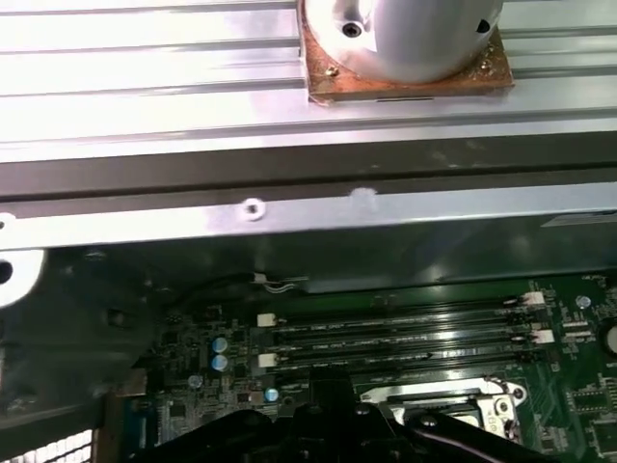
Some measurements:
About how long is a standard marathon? A standard marathon is about 42.2 kilometres long.
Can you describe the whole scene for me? The photo looks down into an open metal case with a green circuit board inside it. Outside the case is a ridged silver metal surface with a rounded silver object on a copper-coloured square base. Dark gripper parts reach in from the bottom edge.
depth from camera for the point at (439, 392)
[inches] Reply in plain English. From the viewpoint of this photo, the point at (439, 392) is 8 inches away.
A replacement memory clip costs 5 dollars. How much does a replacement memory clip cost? It costs 5 dollars.
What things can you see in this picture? I can see a green circuit board with long black slots, a metal case, a ridged silver surface, a rounded silver object on a copper-coloured base, and part of a black gripper.
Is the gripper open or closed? It looks closed, as its dark parts meet in the middle with no clear gap between them.
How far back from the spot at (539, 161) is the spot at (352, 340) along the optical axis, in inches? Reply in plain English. Measured from the camera, the spot at (352, 340) sits behind the spot at (539, 161) by 5 inches.
